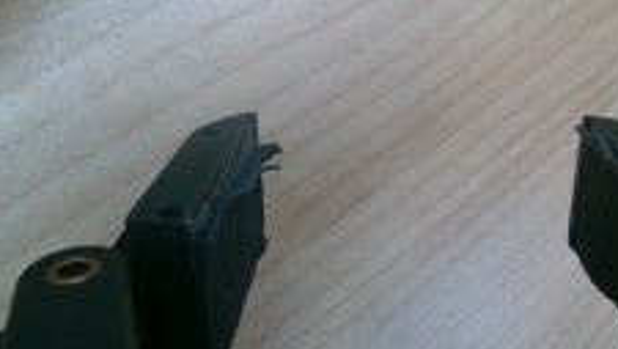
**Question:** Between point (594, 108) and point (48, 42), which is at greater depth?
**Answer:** point (594, 108)

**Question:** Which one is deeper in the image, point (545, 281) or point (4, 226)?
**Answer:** point (545, 281)

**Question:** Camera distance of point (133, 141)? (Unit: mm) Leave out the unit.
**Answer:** 114

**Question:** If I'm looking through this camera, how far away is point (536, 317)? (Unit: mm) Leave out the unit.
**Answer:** 139

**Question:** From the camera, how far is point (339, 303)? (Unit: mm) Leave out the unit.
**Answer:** 124

